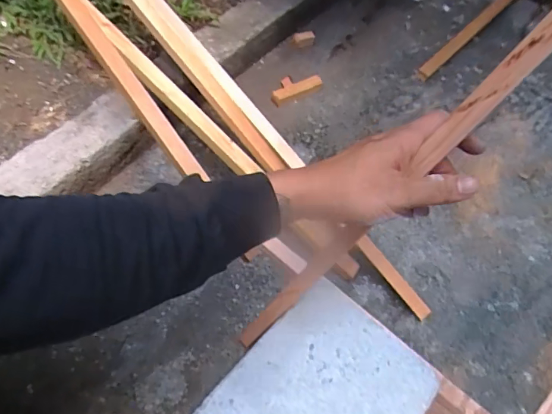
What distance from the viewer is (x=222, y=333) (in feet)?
2.027

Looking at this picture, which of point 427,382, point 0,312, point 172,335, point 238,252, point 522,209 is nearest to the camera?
point 0,312

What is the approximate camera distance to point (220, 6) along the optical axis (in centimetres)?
92.9

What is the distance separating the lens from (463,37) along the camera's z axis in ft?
3.393

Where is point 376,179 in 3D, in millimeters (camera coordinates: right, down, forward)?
(77, -21, 344)

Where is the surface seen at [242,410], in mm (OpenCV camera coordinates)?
(-37, 222, 479)

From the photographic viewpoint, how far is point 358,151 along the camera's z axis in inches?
14.27

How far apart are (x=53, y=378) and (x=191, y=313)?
19.5 cm

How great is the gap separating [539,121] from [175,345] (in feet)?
2.752

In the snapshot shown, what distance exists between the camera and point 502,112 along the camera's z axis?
942 millimetres

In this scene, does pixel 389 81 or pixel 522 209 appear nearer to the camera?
pixel 522 209

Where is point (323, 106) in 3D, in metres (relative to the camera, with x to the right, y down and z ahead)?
(0.097, -0.205, 0.906)

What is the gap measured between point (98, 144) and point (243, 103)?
0.233 meters

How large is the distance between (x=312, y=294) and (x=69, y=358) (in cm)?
33.4

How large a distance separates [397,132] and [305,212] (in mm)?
101

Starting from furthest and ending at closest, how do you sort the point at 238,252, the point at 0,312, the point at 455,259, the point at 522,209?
the point at 522,209 → the point at 455,259 → the point at 238,252 → the point at 0,312

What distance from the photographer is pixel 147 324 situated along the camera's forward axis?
1.999 feet

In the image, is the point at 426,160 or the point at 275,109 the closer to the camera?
the point at 426,160

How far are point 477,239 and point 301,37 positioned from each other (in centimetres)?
56.6

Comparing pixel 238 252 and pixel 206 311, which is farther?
pixel 206 311

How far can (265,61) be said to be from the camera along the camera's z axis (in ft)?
3.167

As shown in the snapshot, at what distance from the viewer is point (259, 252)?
2.248 ft

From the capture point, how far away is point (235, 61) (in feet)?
2.867
